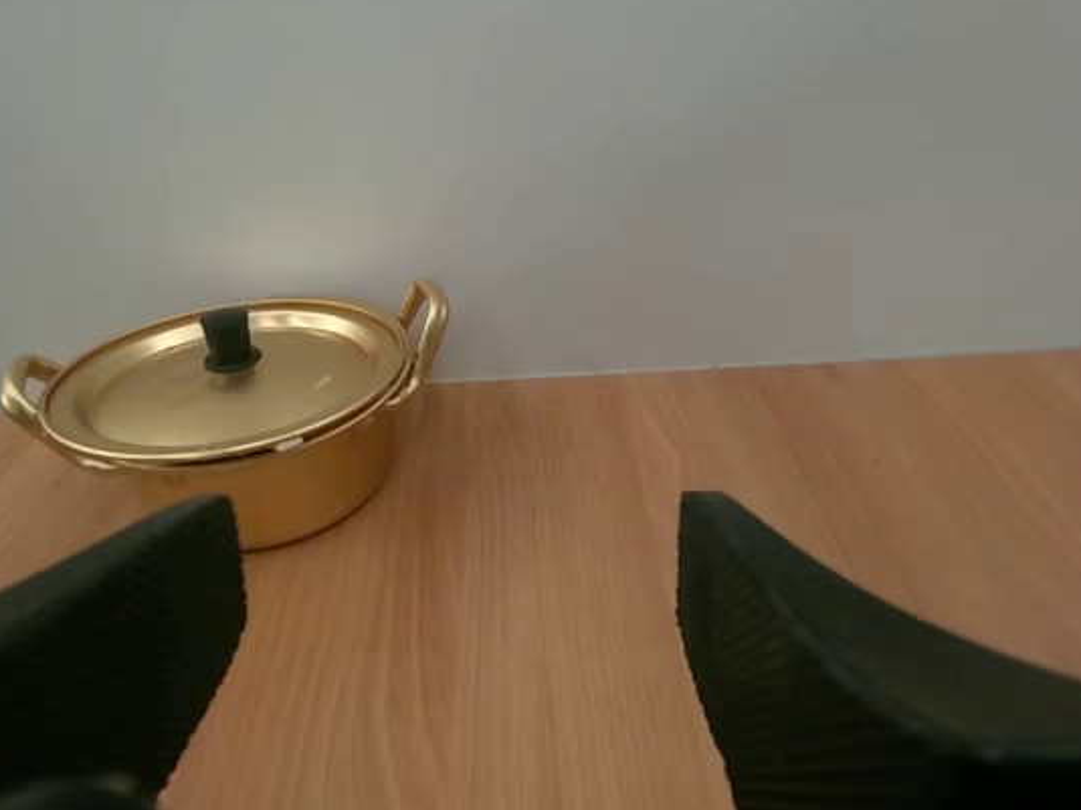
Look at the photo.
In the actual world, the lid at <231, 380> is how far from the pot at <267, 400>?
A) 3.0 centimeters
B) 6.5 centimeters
A
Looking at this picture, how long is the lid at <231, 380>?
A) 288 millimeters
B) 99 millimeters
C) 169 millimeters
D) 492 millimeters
C
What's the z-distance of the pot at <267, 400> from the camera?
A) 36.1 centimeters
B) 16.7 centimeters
A
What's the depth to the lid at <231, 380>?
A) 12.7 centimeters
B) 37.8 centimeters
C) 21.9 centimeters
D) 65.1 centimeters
B
